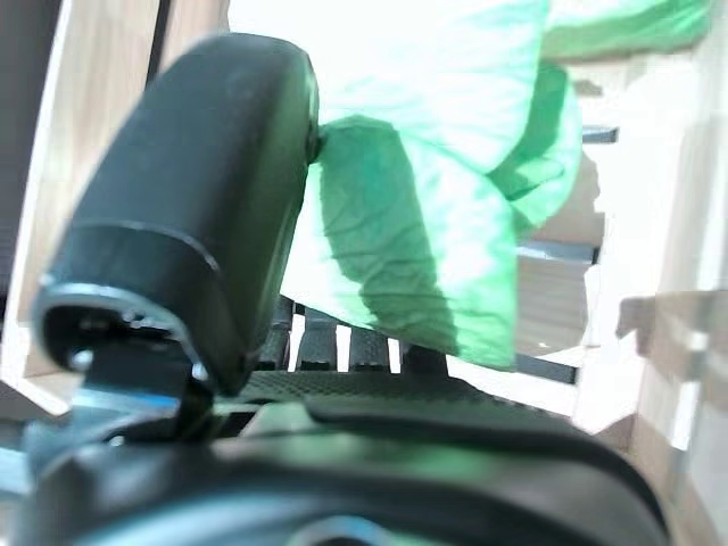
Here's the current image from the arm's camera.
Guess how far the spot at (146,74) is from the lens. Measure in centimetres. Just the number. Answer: 20.1
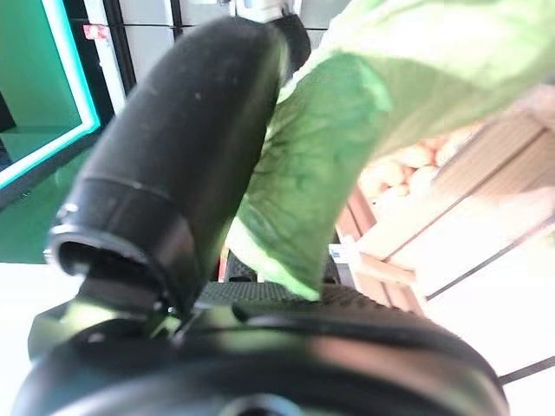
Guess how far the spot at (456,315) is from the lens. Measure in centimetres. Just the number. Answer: 35.6
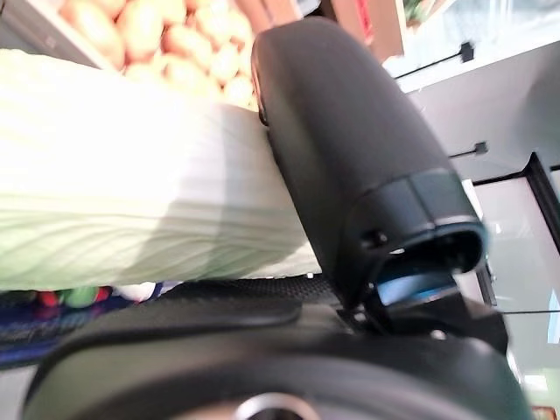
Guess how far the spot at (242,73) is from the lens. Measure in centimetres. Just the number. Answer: 46.2
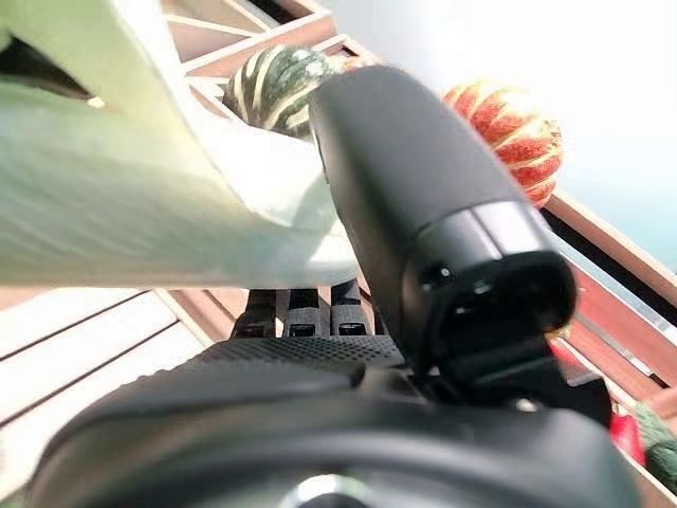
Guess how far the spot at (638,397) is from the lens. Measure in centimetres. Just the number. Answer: 44.4
